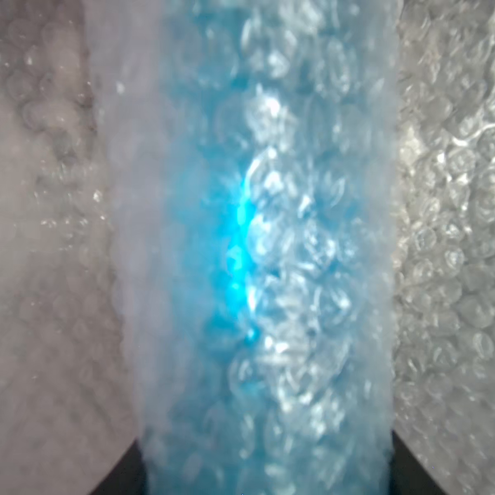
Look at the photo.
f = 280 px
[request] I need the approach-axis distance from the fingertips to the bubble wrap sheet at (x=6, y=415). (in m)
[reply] 0.020 m
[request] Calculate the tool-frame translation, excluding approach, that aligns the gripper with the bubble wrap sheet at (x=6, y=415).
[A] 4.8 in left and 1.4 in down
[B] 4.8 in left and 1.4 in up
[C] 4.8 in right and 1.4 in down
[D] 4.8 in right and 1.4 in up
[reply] [A]
